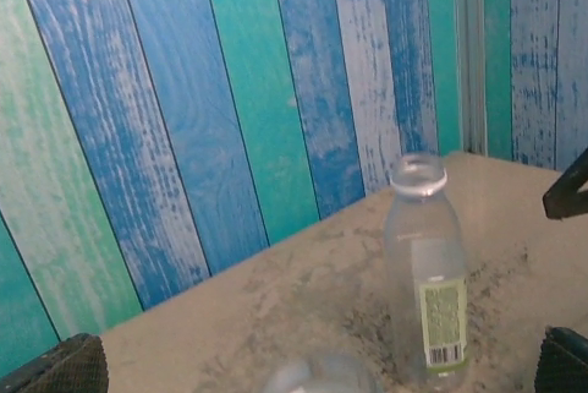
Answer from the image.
Tell me how wide the bottle at column 424, row 250 is.
about 5.6cm
